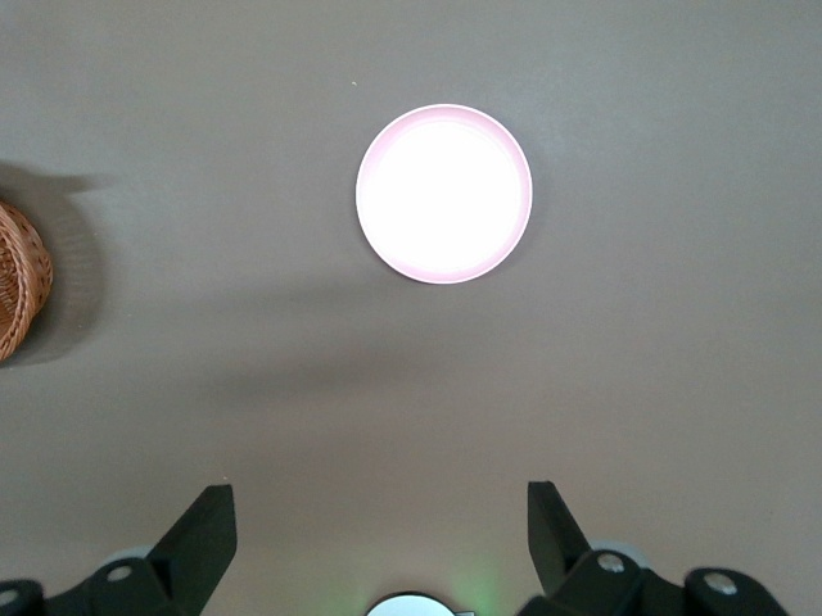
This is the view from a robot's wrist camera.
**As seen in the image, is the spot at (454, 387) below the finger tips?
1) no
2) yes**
1

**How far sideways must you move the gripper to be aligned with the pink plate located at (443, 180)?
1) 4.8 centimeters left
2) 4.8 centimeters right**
2

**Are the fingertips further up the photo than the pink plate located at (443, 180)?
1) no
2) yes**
1

